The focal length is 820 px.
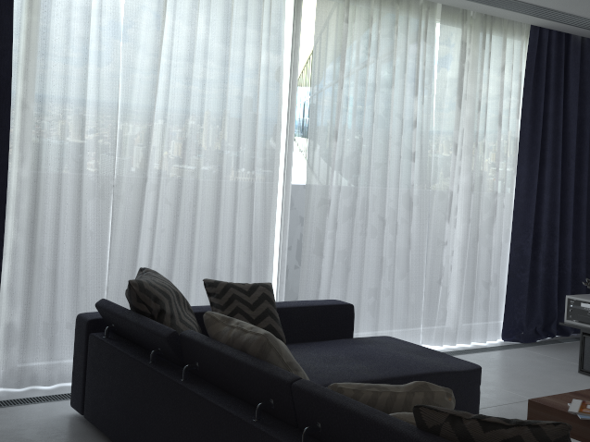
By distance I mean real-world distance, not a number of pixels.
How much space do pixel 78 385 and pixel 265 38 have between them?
94.3 inches

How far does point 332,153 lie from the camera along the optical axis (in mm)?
5416

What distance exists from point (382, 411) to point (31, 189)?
2.75 m

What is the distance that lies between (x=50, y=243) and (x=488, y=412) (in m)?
2.58

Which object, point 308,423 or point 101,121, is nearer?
point 308,423

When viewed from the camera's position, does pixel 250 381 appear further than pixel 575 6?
No

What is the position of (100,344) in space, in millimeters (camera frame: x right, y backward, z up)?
(-898, -3877, -568)

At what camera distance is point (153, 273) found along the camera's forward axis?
4067 mm

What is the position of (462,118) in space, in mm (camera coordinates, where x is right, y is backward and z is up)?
(1270, -6115, 774)

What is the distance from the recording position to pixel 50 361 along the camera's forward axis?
459 cm

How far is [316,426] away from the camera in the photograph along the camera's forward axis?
2560mm

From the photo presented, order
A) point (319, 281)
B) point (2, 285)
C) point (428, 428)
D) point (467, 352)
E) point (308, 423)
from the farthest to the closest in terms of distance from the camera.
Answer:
point (467, 352) → point (319, 281) → point (2, 285) → point (308, 423) → point (428, 428)

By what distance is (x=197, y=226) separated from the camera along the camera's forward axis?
5055 millimetres

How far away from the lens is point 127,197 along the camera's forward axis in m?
4.80

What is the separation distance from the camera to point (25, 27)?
4401mm

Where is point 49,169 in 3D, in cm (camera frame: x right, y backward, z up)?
(-135, -454, 29)

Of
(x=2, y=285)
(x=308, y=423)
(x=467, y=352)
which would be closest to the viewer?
(x=308, y=423)

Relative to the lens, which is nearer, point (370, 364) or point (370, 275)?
point (370, 364)

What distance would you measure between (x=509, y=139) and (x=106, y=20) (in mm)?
3380

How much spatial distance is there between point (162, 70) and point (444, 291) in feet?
8.95

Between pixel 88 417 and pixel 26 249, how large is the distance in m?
1.03

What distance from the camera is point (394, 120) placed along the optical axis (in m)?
5.79

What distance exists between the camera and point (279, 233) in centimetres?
547
